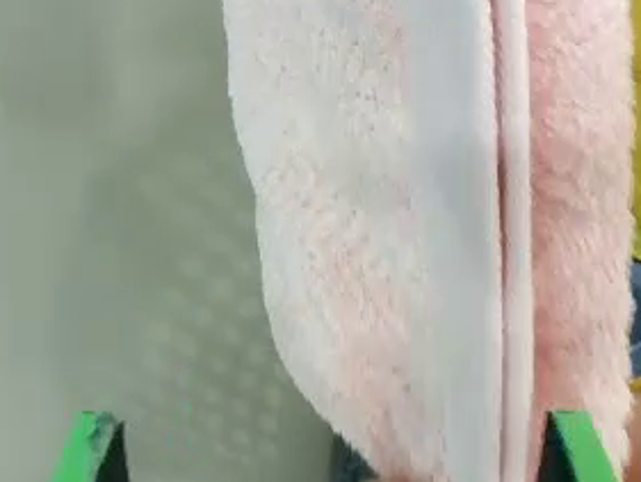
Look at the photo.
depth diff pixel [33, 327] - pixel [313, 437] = -8.2 centimetres
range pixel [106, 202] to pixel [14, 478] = 19.9 centimetres
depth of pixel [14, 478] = 51.3 centimetres
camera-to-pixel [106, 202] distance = 48.9 centimetres
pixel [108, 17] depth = 46.2 centimetres
